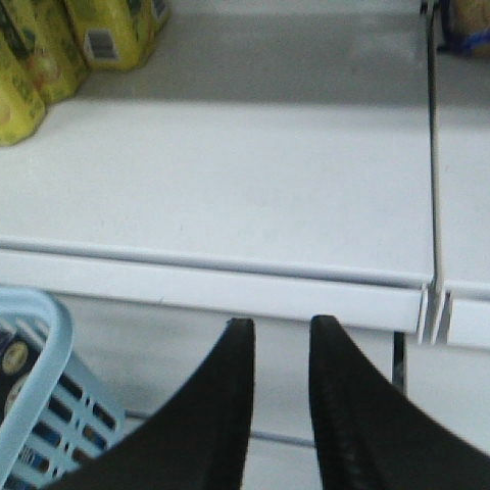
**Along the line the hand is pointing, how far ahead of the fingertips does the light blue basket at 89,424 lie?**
About 7.5 in.

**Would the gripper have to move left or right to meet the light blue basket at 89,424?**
Left, that's it.

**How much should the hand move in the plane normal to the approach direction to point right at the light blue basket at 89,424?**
Shift 5.3 in to the left and 7.6 in down.

